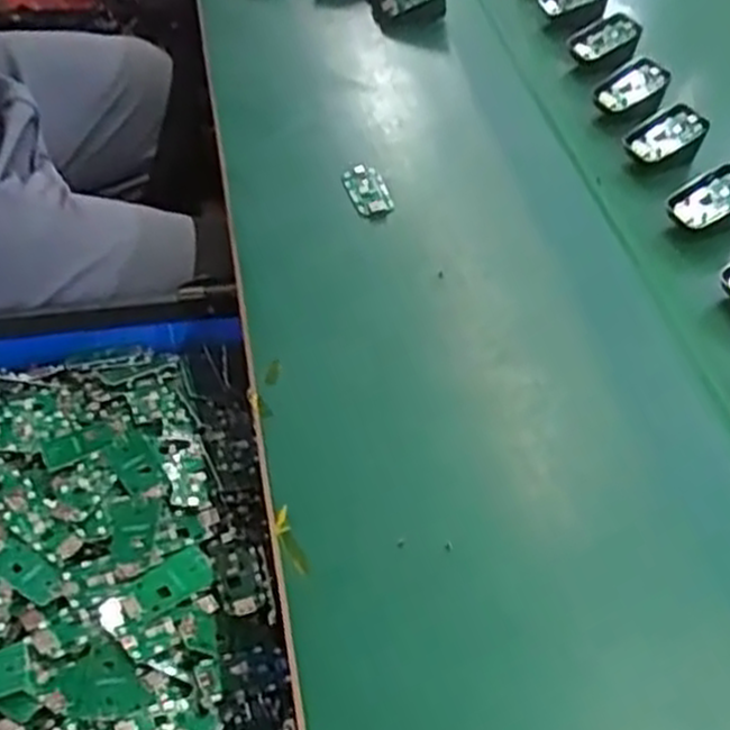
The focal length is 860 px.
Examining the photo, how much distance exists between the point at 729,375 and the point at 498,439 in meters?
0.188

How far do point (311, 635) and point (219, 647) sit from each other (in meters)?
0.121

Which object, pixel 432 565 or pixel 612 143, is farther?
pixel 612 143

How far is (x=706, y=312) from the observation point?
0.645m

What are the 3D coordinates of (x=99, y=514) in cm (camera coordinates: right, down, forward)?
(-18.7, 10.7, 61.8)

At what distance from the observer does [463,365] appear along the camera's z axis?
0.587m

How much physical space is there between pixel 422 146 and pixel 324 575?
0.460 meters

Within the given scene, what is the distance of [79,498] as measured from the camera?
0.626m

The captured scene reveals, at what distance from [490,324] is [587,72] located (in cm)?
39.5

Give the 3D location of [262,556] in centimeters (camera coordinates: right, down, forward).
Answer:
(-7.1, 13.4, 60.2)

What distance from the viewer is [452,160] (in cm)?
77.8

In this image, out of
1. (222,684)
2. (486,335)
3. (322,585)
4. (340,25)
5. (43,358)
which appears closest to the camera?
(322,585)

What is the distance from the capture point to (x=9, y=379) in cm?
70.1

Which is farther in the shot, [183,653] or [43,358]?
[43,358]

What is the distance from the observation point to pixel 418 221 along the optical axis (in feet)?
2.304

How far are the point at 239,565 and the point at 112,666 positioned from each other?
10.3 centimetres

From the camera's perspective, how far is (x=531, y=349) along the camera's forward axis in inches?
23.22

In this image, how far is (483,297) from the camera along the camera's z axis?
2.072ft

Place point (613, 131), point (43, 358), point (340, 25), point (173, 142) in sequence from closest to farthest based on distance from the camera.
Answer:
point (43, 358)
point (613, 131)
point (340, 25)
point (173, 142)

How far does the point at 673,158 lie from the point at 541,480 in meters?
0.391

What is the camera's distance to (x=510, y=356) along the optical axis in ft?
1.919

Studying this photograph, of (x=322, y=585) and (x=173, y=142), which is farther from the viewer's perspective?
(x=173, y=142)

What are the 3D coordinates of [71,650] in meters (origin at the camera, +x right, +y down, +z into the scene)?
(-0.188, 0.184, 0.557)
